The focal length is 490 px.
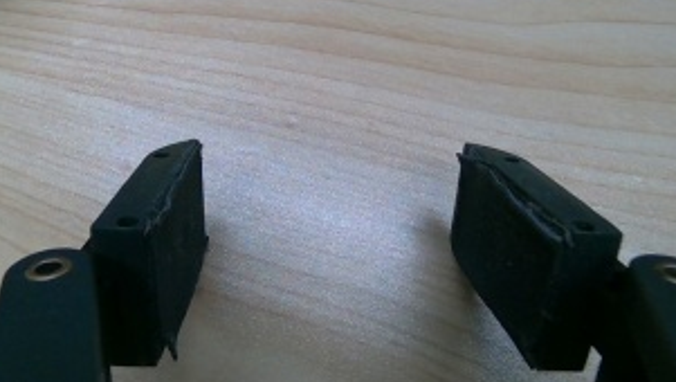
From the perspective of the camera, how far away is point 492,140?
124mm

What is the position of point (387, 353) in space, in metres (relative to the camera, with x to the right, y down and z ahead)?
(0.009, 0.032, 0.099)

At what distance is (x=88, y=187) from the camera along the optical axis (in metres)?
0.108

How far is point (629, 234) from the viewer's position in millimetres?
116

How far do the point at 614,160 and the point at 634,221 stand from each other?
1.6 cm

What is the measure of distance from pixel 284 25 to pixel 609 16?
0.095 m

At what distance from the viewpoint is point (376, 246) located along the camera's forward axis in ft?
0.357

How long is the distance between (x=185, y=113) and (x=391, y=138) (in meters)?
0.052

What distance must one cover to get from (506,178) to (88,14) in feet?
0.397

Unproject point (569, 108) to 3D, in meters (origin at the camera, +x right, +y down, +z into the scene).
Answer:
(0.059, -0.021, 0.131)

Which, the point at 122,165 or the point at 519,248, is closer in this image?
the point at 519,248

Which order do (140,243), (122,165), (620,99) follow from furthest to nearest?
1. (620,99)
2. (122,165)
3. (140,243)

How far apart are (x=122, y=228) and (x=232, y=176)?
51 millimetres

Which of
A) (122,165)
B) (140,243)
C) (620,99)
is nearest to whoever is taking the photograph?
(140,243)

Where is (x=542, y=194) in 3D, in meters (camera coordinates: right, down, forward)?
(0.030, 0.000, 0.077)

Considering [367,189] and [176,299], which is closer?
[176,299]

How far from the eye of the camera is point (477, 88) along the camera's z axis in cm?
13.1

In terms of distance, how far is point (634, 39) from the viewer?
0.474 feet

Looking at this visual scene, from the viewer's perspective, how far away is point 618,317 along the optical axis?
6.9 centimetres

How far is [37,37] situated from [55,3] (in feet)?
0.045

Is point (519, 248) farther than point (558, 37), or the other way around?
point (558, 37)

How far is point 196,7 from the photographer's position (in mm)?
136

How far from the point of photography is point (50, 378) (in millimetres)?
46
